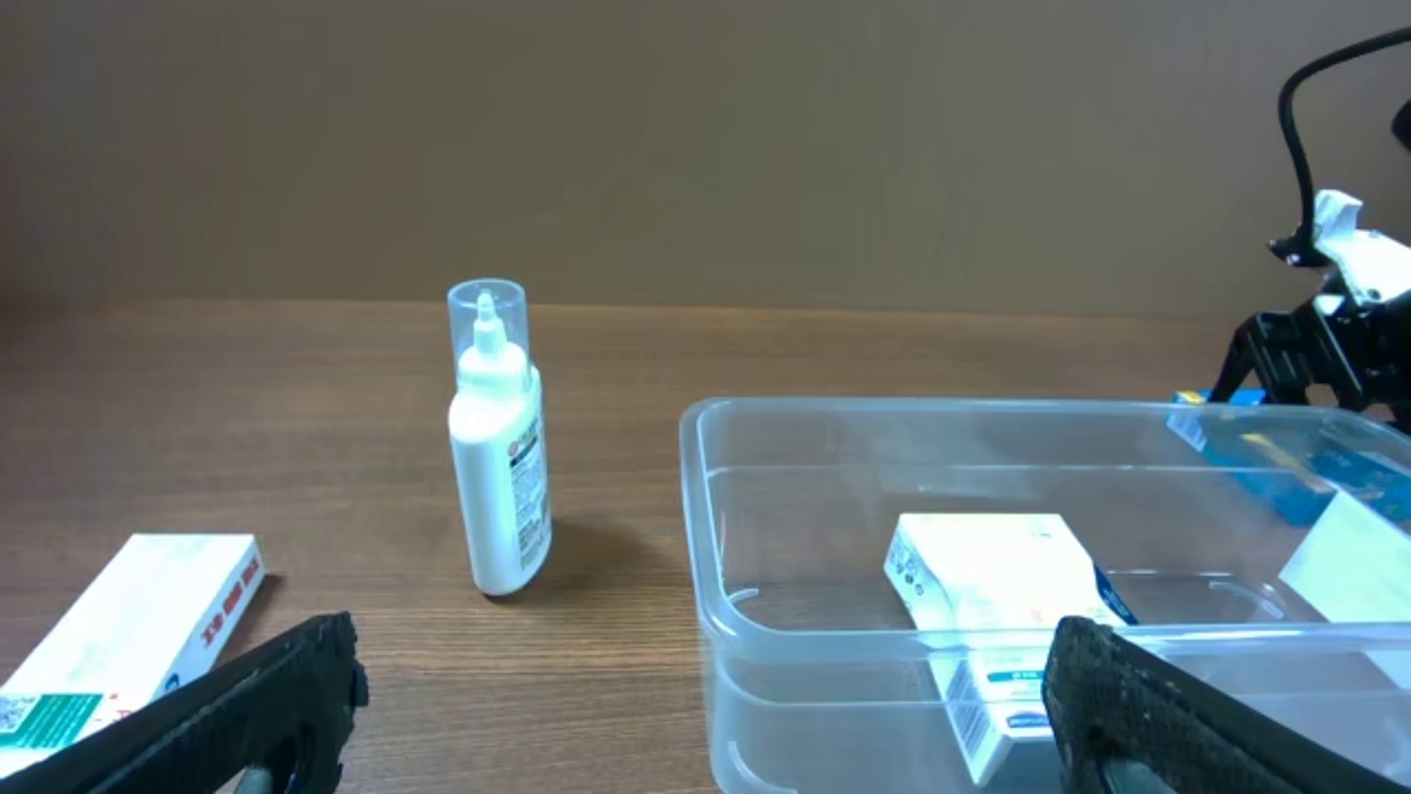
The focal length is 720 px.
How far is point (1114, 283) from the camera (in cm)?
64.6
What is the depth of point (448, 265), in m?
0.598
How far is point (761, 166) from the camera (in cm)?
57.1
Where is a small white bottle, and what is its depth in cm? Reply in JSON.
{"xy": [497, 406], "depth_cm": 28.6}
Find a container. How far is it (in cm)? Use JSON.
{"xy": [805, 470], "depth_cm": 31.5}
